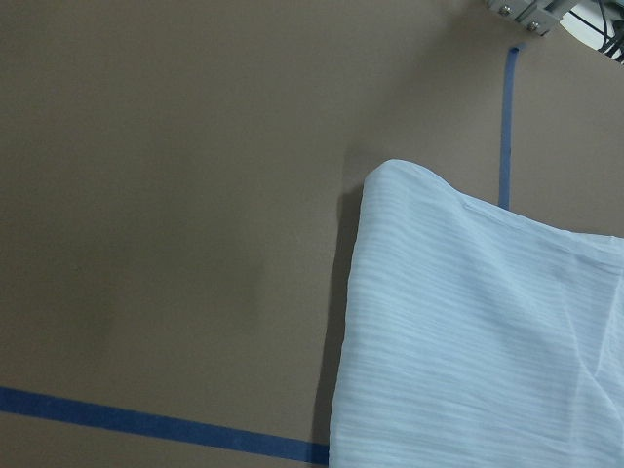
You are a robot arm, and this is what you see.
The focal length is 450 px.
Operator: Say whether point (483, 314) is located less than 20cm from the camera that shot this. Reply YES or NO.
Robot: NO
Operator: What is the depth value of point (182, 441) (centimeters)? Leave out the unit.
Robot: 22.0
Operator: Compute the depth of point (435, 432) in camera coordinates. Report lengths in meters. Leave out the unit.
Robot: 0.270
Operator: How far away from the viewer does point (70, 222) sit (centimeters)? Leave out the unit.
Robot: 23.0
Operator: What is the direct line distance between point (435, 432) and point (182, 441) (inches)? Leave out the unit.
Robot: 5.8
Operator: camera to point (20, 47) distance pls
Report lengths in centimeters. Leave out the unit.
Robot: 24.5
